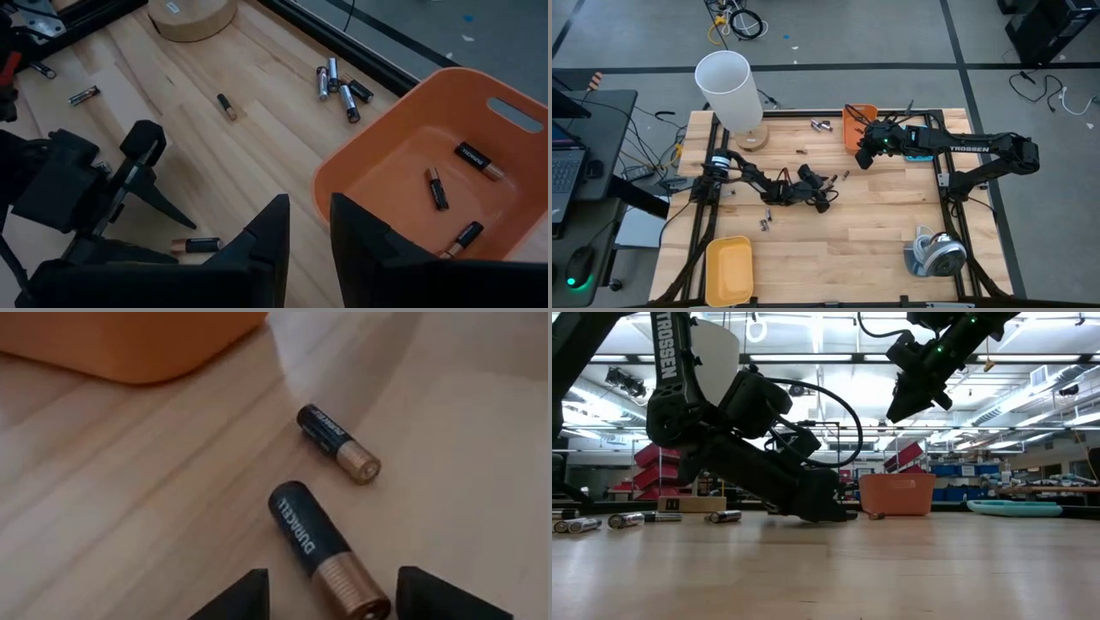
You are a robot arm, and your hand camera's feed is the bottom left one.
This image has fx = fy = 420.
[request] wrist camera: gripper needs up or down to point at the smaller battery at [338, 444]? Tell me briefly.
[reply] Up, in the image.
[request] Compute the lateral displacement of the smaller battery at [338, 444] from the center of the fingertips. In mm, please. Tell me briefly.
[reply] Around 6 millimetres right.
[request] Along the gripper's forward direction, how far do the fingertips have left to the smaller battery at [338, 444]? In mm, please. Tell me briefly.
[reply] Roughly 49 millimetres.
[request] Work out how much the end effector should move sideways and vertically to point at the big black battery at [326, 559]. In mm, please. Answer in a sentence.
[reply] Move 1 millimetre left and 9 millimetres up.
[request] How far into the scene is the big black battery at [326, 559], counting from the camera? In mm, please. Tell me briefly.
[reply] Depth: 105 millimetres.
